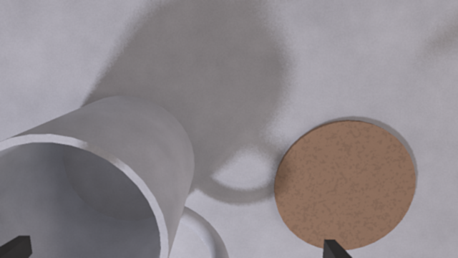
Query: The mug, left or right of the fingertips, and how much?
Result: Left: 69 mm.
Query: The point at (127, 6), left or right of the fingertips, and how much?
Result: Left: 41 mm.
Query: The coaster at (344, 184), left or right of the fingertips, and how much?
Result: Right: 92 mm.
